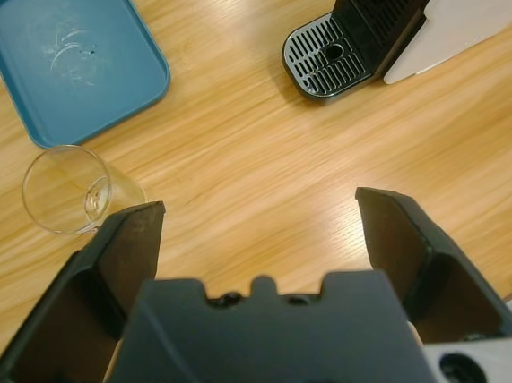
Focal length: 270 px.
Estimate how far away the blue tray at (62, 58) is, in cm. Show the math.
Physical size ≈ 17.1 cm
Edge pixels: (3, 81), (139, 17)
Size in the image = √((139 - 3)² + (81 - 17)²) = 150 px
Depth = focal length × physical size / size in the image = 270 × 17.1 / 150 = 30.8 cm
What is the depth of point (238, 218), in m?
0.29
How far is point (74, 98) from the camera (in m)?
0.30
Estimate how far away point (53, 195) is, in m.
0.25
